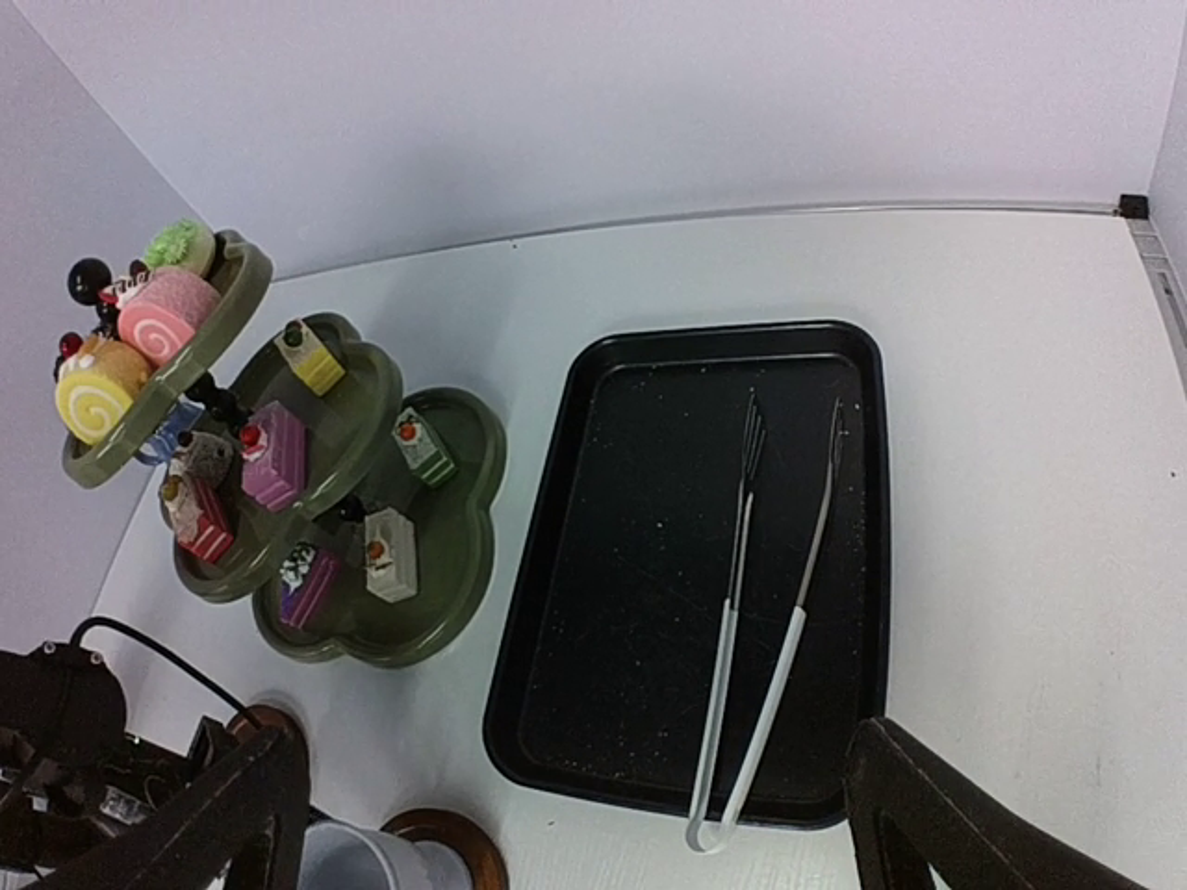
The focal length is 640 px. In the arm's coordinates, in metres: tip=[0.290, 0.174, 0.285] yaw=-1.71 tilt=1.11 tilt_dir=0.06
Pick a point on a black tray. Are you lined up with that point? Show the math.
Black tray: pixel (599, 690)
Going straight down, the gripper lands at: (759, 805)
Gap right in the image ≈ -0.095 m
Gap up in the image ≈ 0.084 m
Image right, in the arm's axes = (cos(yaw), sin(yaw)) = (cos(-1.71), sin(-1.71)) = (-0.139, -0.990)
Image up, in the arm's axes = (-sin(yaw), cos(yaw)) = (0.990, -0.139)
Move = gap right × image right + gap up × image up = -0.095 × (-0.139, -0.990) + 0.084 × (0.990, -0.139) = (0.096, 0.082) m
Goal = tip + move = (0.290, 0.174) + (0.096, 0.082) = (0.386, 0.256) m
Distance to move = √(0.096² + 0.082²) = 0.126 m
Lined up (within 0.02 m)? 0.126 ≥ 0.02, so no
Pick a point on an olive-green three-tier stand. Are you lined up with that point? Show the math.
Olive-green three-tier stand: pixel (357, 462)
Going straight down, the gripper lands at: (759, 805)
Gap right in the image ≈ -0.193 m
Gap up in the image ≈ 0.192 m
Image right, in the arm's axes = (cos(yaw), sin(yaw)) = (cos(-1.71), sin(-1.71)) = (-0.139, -0.990)
Image up, in the arm's axes = (-sin(yaw), cos(yaw)) = (0.990, -0.139)
Move = gap right × image right + gap up × image up = -0.193 × (-0.139, -0.990) + 0.192 × (0.990, -0.139) = (0.217, 0.164) m
Goal = tip + move = (0.290, 0.174) + (0.217, 0.164) = (0.507, 0.338) m
Distance to move = √(0.217² + 0.164²) = 0.272 m
Lined up (within 0.02 m)? 0.272 ≥ 0.02, so no
